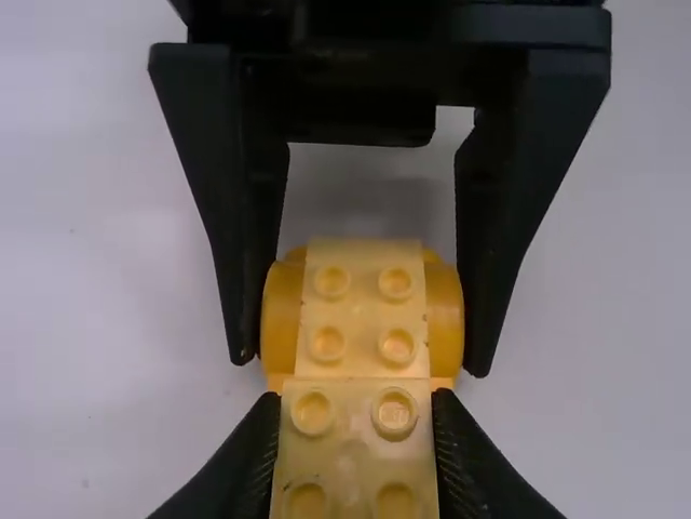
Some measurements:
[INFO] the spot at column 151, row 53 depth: 8.6 cm
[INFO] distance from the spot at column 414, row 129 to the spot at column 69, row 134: 15.4 cm
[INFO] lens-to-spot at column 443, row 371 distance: 11.1 cm
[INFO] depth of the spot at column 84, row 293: 14.9 cm
